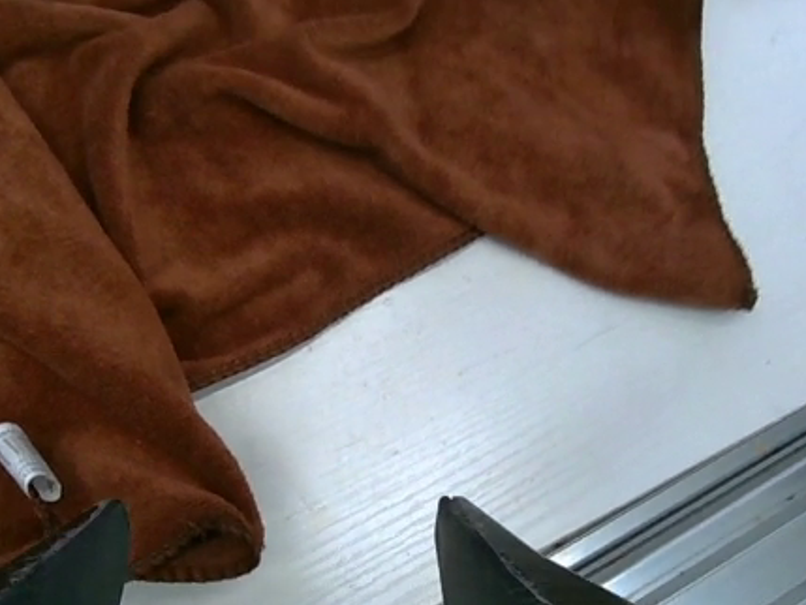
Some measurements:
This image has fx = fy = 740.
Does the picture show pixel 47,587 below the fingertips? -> yes
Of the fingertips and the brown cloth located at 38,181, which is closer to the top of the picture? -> the brown cloth located at 38,181
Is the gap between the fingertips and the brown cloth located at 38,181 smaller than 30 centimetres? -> yes
